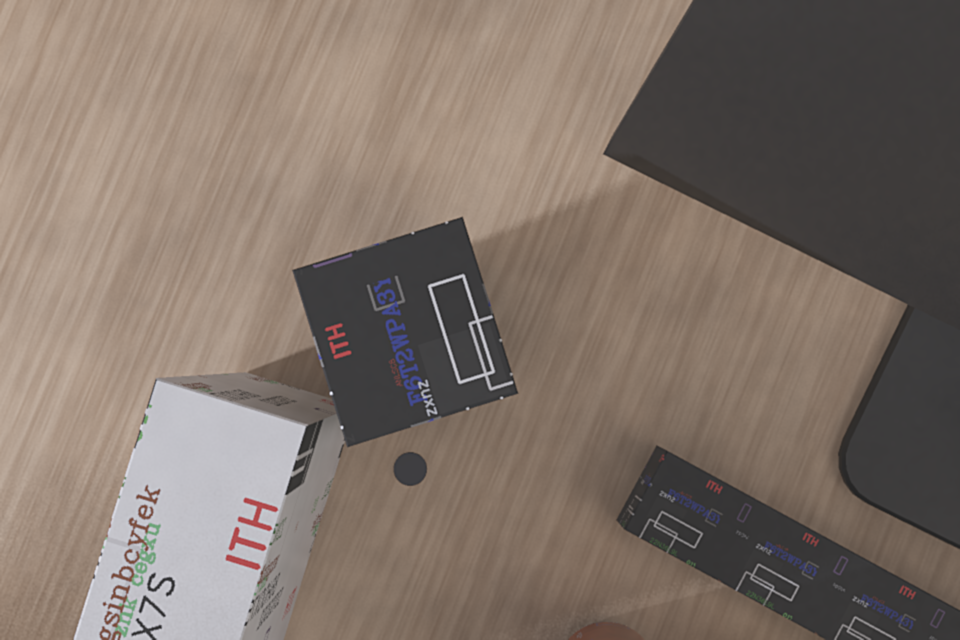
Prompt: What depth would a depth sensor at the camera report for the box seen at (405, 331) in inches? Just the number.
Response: 21

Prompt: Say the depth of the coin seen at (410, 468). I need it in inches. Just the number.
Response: 28

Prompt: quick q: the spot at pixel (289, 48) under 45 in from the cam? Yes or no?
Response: Yes.

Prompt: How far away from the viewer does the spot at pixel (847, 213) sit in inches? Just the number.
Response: 19

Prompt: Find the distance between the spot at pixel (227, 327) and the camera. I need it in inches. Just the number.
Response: 28

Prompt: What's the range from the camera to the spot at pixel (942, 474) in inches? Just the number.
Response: 28

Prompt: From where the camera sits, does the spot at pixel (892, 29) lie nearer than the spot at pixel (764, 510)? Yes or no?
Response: Yes.

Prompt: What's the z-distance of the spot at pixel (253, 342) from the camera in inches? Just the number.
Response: 28

